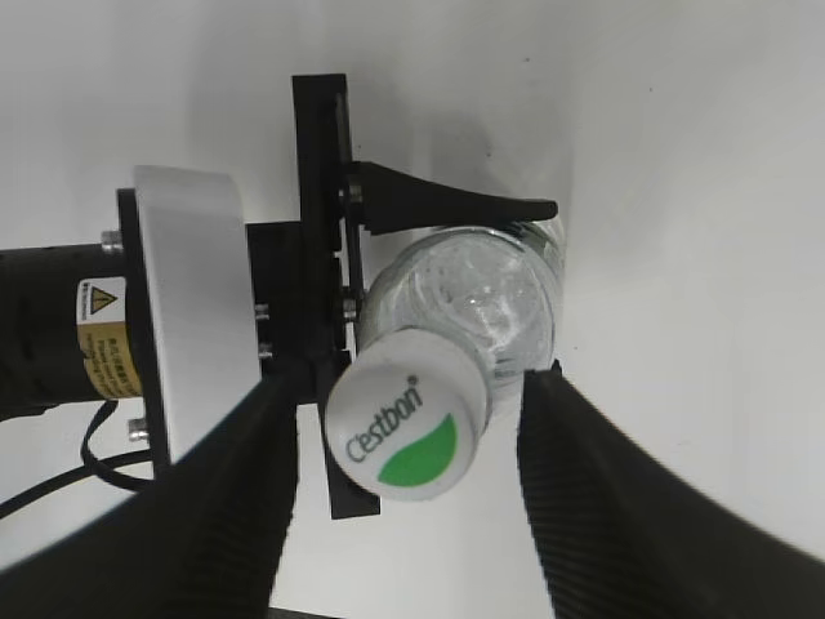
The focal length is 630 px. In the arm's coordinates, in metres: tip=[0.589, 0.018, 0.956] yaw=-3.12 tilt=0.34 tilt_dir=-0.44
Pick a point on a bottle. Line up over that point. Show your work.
Bottle: at (459, 316)
Spot straight below the gripper: (410, 419)
Error right in the picture ≈ -0.003 m
Error up in the picture ≈ 0.003 m
Picture right, in the arm's axes = (cos(yaw), sin(yaw)) = (cos(-3.12), sin(-3.12)) = (-1.000, -0.022)
Picture up, in the arm's axes = (-sin(yaw), cos(yaw)) = (0.022, -1.000)
Move = error right × picture right + error up × picture up = -0.003 × (-1.000, -0.022) + 0.003 × (0.022, -1.000) = (0.003, -0.003) m
New position = tip + move = (0.589, 0.018) + (0.003, -0.003) = (0.592, 0.015) m
Length of the move = √(0.003² + (-0.003)²) = 0.004 m
Already lined up (within 0.02 m)? 0.004 < 0.02, so yes
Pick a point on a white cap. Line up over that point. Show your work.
White cap: at (407, 406)
Spot straight below the gripper: (410, 419)
Error right in the picture ≈ 0.001 m
Error up in the picture ≈ 0.006 m
Picture right, in the arm's axes = (cos(yaw), sin(yaw)) = (cos(-3.12), sin(-3.12)) = (-1.000, -0.022)
Picture up, in the arm's axes = (-sin(yaw), cos(yaw)) = (0.022, -1.000)
Move = error right × picture right + error up × picture up = 0.001 × (-1.000, -0.022) + 0.006 × (0.022, -1.000) = (-0.001, -0.006) m
New position = tip + move = (0.589, 0.018) + (-0.001, -0.006) = (0.588, 0.012) m
Length of the move = √((-0.001)² + (-0.006)²) = 0.006 m
Already lined up (within 0.02 m)? 0.006 < 0.02, so yes
